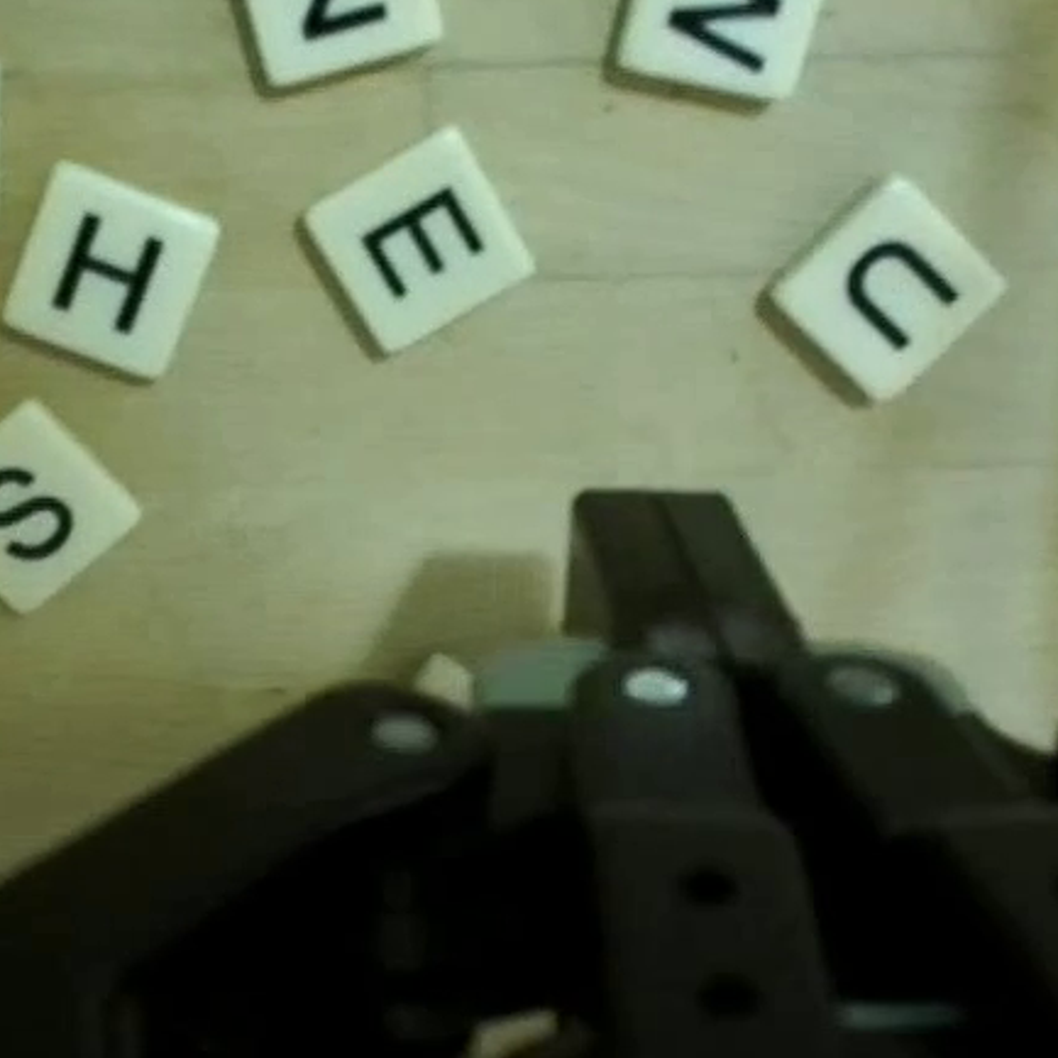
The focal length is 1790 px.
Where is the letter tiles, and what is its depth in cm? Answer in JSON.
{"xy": [419, 240], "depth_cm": 19.1}
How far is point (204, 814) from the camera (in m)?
0.111
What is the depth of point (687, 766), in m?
0.117
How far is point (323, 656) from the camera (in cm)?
21.0
